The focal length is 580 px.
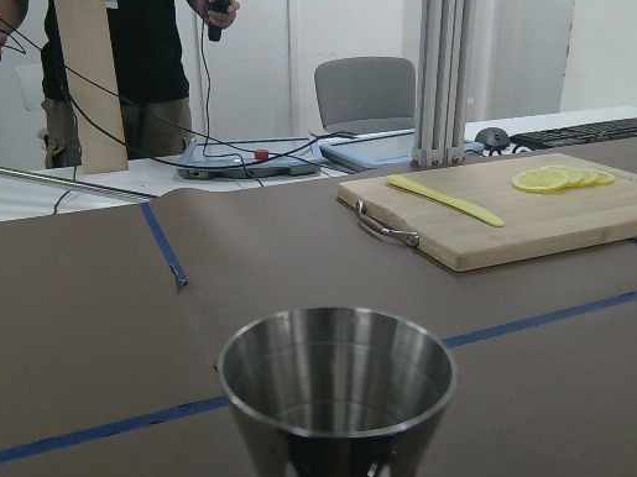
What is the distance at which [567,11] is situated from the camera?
246.0 cm

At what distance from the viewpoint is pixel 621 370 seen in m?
0.351

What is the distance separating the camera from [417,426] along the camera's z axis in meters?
0.168

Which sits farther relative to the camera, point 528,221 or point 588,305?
point 528,221

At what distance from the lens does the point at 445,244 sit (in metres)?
0.490

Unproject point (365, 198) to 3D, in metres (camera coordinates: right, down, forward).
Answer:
(0.049, -0.042, 0.611)

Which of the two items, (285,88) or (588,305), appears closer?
(588,305)

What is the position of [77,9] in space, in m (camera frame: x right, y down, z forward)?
(-0.468, -0.446, 1.101)

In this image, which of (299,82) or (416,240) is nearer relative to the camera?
(416,240)

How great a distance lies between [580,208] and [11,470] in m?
0.523

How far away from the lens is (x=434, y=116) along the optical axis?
2.473 feet

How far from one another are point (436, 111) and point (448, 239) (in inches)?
11.85

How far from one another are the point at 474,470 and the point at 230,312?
0.688 ft

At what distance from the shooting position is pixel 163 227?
23.17 inches

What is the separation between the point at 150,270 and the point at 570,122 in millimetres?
1471

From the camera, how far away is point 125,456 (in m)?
0.283

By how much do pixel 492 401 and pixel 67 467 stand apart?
0.227 m

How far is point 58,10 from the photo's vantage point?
1088 millimetres

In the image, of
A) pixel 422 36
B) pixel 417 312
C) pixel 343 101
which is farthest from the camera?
pixel 343 101

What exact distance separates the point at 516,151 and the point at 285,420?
125.6 cm

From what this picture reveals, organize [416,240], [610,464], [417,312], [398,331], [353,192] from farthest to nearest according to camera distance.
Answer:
[353,192]
[416,240]
[417,312]
[610,464]
[398,331]

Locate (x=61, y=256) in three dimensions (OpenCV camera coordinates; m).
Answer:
(-0.239, 0.017, 0.523)

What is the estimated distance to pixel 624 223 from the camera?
0.535 m
